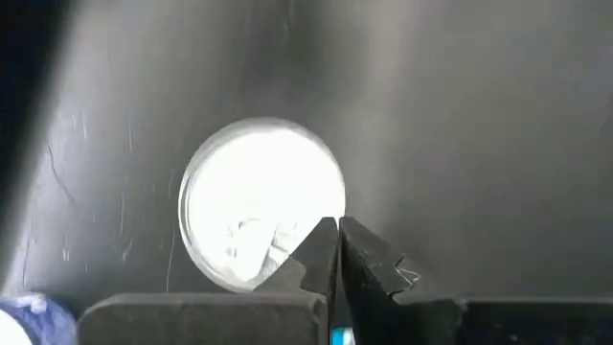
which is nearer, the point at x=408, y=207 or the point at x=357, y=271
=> point at x=357, y=271
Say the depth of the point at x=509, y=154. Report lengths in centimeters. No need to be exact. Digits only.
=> 19
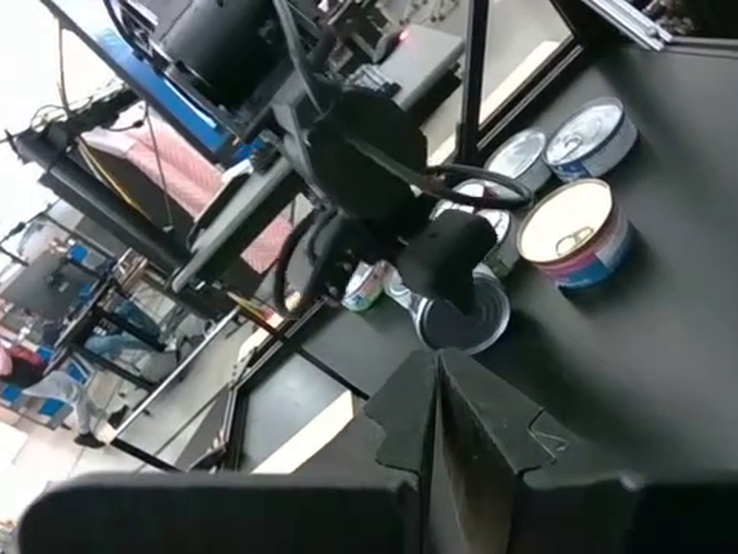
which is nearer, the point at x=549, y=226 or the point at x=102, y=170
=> point at x=549, y=226
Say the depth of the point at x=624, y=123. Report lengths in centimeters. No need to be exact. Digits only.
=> 45
